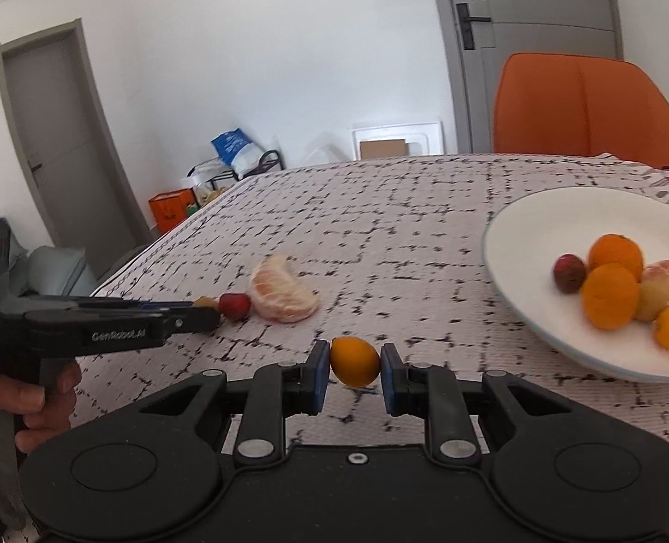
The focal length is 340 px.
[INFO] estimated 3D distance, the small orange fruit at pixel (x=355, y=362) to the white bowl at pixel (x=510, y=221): 0.2 m.
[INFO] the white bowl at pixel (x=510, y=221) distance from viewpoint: 0.2 m.
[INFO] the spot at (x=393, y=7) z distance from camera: 1.3 m.
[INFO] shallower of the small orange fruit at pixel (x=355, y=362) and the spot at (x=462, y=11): The small orange fruit at pixel (x=355, y=362).
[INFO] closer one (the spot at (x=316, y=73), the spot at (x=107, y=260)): The spot at (x=316, y=73).
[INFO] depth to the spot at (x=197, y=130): 2.1 m.
